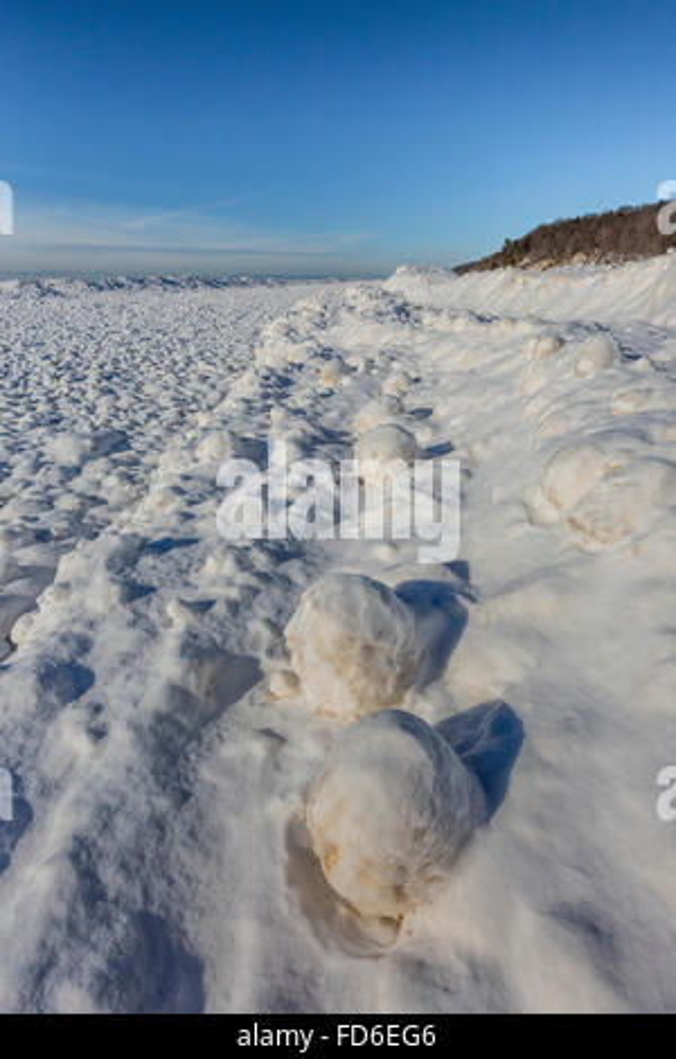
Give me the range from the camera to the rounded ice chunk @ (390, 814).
1.60 metres
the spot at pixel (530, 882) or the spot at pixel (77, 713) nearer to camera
the spot at pixel (530, 882)
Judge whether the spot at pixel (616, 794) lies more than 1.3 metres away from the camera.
yes
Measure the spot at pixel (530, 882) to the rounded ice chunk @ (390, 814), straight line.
0.34 metres
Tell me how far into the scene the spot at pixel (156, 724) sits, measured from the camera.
2.18 metres
